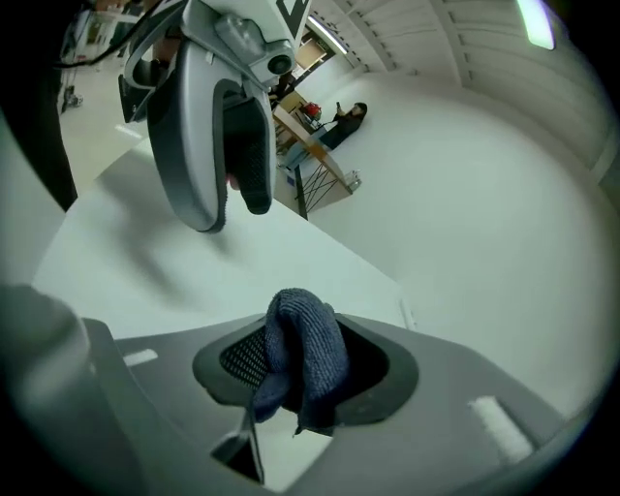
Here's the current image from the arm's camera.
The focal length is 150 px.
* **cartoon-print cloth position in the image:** Not in view.
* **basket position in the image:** Not in view.
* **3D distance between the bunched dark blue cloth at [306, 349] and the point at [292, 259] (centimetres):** 19.1
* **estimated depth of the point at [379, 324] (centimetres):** 8.0
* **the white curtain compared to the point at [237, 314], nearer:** White curtain not found.
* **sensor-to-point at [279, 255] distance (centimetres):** 23.6
